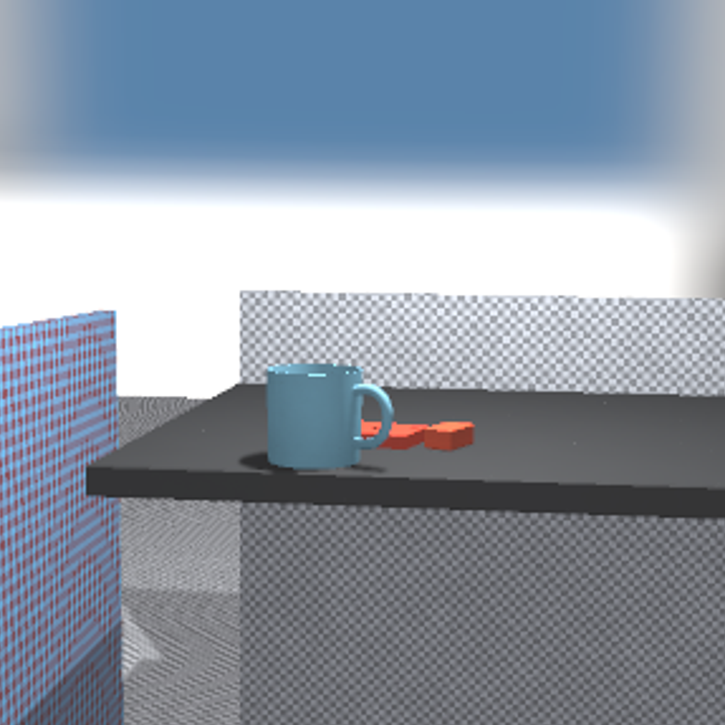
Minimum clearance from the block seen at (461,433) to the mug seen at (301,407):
8.2 centimeters
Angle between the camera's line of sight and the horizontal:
6°
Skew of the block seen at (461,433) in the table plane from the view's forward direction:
33°
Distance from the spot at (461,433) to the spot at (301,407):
19.5 centimeters
